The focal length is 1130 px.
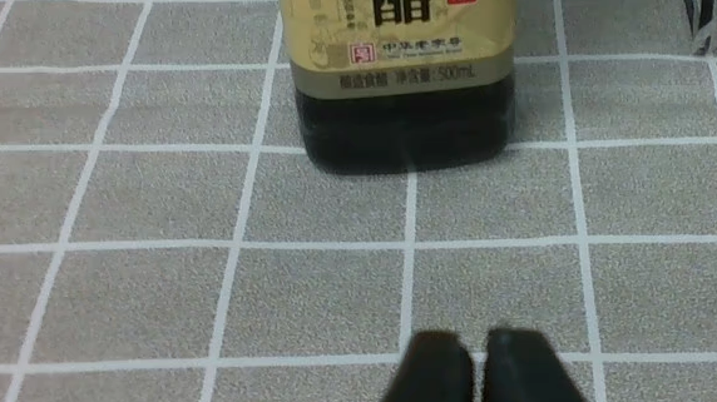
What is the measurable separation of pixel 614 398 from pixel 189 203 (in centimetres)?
13.5

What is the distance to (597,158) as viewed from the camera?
1.097 feet

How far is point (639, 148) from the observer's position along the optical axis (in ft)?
1.104

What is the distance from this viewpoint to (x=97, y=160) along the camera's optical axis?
1.153 ft

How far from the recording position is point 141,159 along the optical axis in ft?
1.151

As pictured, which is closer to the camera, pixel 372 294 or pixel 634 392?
pixel 634 392

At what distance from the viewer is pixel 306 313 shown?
304mm

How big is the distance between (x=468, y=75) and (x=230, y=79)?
0.317ft

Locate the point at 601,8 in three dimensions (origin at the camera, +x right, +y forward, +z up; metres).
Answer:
(0.085, 0.387, 0.067)

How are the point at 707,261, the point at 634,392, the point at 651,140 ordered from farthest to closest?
the point at 651,140, the point at 707,261, the point at 634,392

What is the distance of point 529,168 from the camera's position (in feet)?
1.097

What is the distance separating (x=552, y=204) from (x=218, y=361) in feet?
0.337

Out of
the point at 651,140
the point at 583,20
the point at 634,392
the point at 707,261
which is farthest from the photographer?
the point at 583,20

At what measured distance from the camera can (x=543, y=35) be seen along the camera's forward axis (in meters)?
0.378

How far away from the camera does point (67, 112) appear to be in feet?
1.212

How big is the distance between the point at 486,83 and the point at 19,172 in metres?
0.144

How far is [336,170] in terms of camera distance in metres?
0.336

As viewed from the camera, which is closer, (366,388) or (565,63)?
(366,388)

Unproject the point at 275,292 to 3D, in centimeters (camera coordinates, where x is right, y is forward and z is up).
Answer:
(-2.2, 30.9, -2.4)

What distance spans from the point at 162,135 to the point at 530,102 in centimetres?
11.6

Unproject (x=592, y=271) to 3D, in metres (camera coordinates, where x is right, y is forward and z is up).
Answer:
(0.063, 0.305, -0.019)

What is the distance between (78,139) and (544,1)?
0.536 ft

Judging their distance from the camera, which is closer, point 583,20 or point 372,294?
point 372,294
